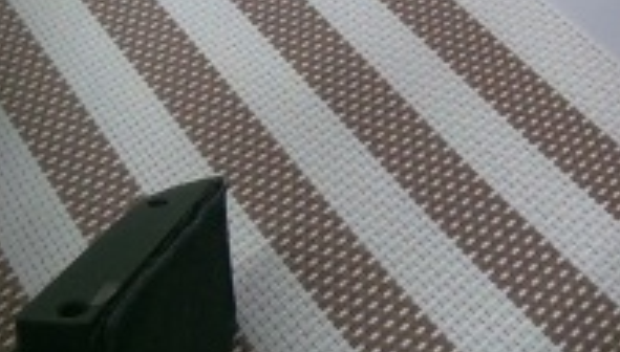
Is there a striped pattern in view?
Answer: Yes, there is a striped pattern in view.
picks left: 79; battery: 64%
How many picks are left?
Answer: There are 79 picks left.
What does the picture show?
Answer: A dark gripper finger sits at the lower left over a woven surface with brown and whitish diagonal stripes.
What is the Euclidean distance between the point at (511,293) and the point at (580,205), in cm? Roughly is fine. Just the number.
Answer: 2
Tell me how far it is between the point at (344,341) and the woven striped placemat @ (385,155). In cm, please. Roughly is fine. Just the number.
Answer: 3
